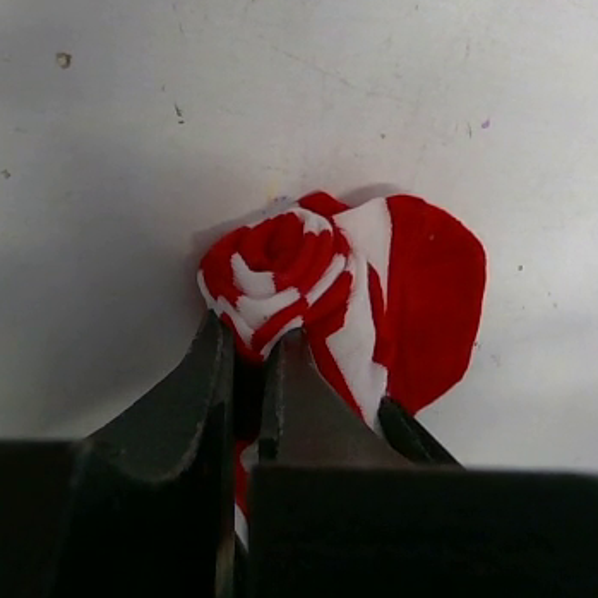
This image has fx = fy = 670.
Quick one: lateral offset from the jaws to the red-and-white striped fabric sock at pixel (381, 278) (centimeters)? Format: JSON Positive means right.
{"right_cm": 2.9}
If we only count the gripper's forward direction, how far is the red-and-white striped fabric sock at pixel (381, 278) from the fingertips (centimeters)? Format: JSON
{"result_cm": 2.2}
